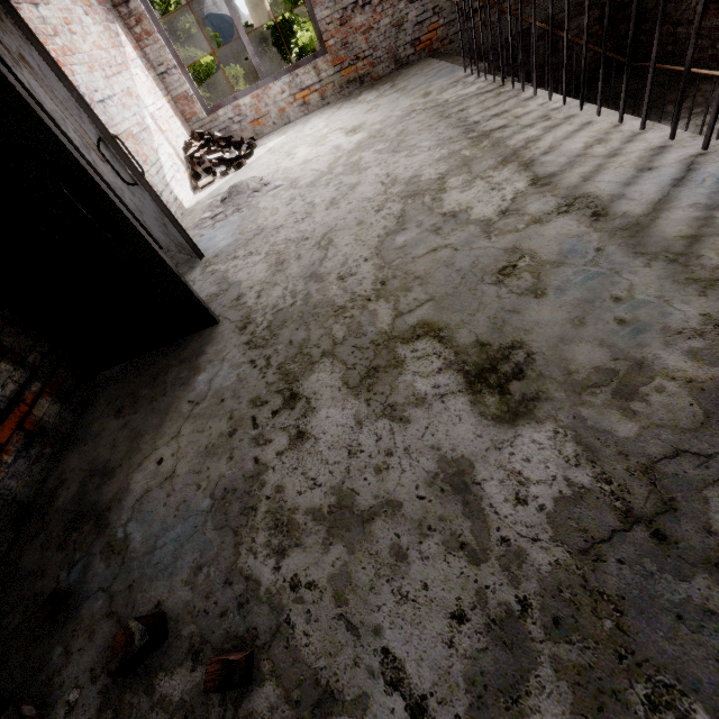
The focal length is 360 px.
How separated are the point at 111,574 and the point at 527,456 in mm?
1941

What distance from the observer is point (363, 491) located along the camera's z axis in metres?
1.51

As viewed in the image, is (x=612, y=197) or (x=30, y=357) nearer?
(x=612, y=197)

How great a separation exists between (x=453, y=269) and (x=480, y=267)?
6.6 inches

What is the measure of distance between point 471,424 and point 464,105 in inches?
170

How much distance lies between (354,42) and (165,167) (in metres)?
4.16

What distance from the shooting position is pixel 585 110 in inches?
120

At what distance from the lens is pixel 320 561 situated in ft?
4.55

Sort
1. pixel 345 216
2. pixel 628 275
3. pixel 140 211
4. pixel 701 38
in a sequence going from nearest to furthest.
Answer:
pixel 628 275 < pixel 345 216 < pixel 140 211 < pixel 701 38

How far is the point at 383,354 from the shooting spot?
78.8 inches

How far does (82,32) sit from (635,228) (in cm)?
679

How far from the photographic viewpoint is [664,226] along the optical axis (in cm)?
188

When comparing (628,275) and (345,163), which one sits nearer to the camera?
(628,275)

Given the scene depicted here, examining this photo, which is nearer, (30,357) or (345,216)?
(30,357)

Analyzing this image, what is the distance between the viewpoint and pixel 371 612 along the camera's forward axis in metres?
1.22

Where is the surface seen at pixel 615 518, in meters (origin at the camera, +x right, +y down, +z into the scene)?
(0.82, 0.51, 1.15)

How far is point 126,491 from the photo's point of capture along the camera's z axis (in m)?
2.02

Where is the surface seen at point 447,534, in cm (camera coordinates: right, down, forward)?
(32, 63, 129)

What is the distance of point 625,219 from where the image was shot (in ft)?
6.63

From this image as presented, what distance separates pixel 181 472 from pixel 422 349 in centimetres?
147

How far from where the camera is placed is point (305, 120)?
6.90m

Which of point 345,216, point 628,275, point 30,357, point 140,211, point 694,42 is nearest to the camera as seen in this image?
point 628,275

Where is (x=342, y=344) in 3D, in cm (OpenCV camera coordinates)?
(-11, -9, 219)
